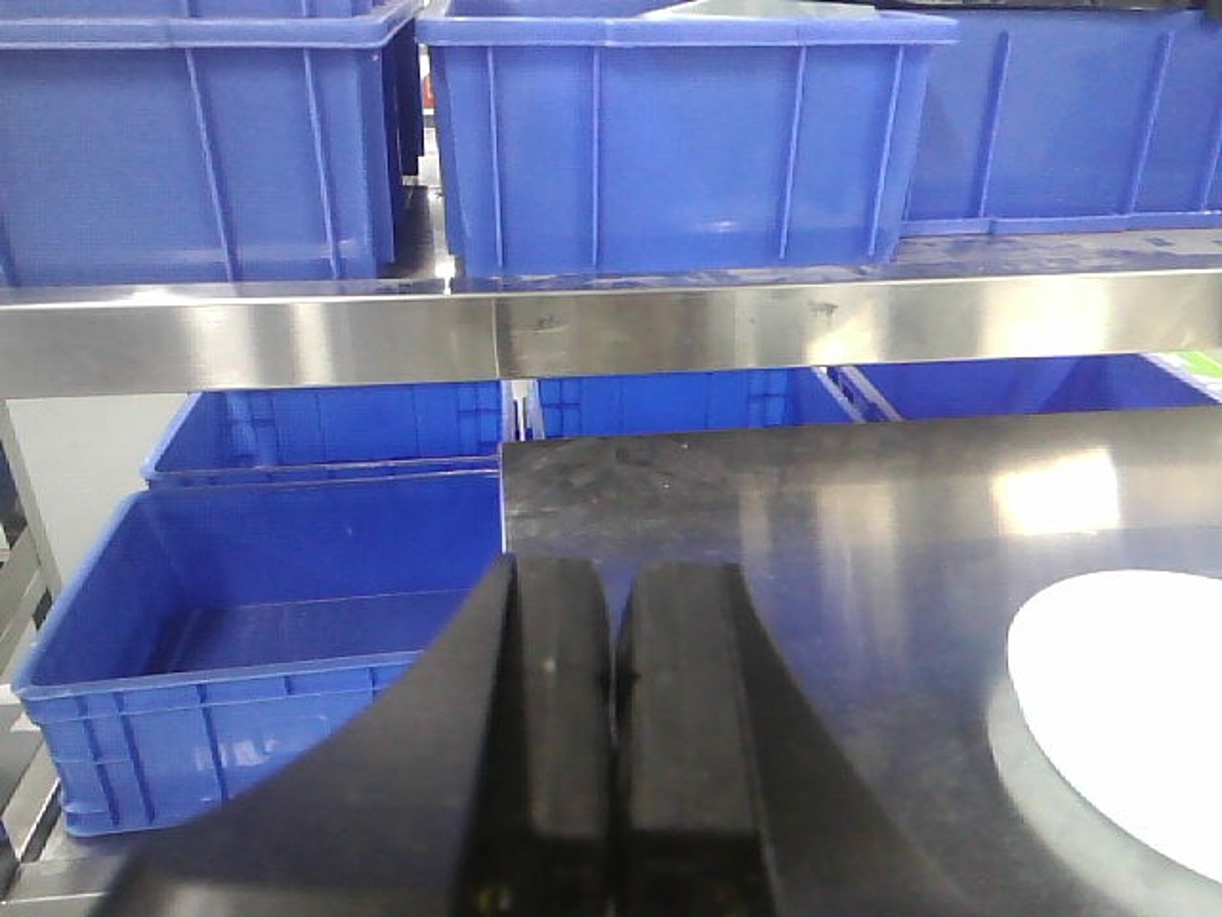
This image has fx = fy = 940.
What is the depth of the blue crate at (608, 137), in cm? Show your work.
Actual span ≈ 31.9 cm
Endpoints: (440, 137), (915, 137)
Span in the image = 915 − 440 = 475 px
Depth = focal length × actual span ÷ span in the image = 940 × 31.9 ÷ 475 = 63.1 cm
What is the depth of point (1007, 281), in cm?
61.2
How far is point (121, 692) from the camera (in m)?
0.776
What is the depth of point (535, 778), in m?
0.083
